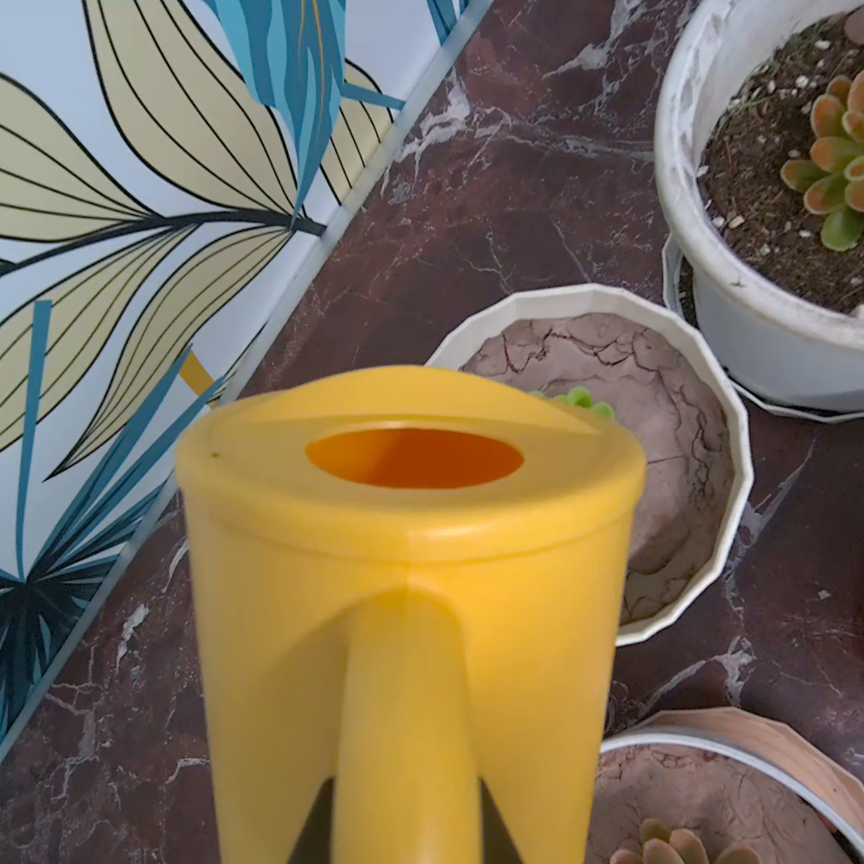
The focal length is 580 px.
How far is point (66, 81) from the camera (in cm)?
30.5
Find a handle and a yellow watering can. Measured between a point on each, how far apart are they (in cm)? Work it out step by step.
Handle: pixel (404, 783), depth ≈ 5.9 cm
Yellow watering can: pixel (410, 508), depth ≈ 8.1 cm
Gap across the image ≈ 2.5 cm
Depth gap = 8.1 - 5.9 = 2.2 cm
Straight-line distance = √(gap across the image² + depth gap²) = √(2.5² + 2.2²) = 3.3 cm
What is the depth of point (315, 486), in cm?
8.8
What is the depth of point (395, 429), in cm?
12.2
